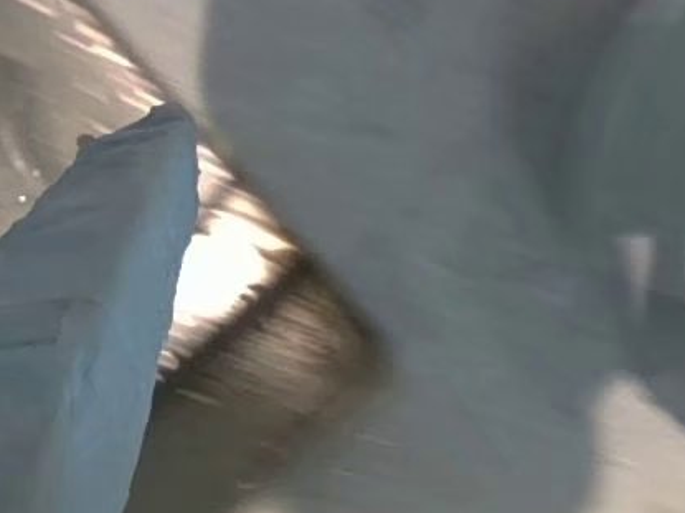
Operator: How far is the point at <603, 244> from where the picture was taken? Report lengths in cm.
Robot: 26.2
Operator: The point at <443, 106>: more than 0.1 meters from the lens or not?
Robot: Yes
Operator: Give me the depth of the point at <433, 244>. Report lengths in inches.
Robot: 10.3
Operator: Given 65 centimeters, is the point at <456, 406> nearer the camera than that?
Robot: Yes
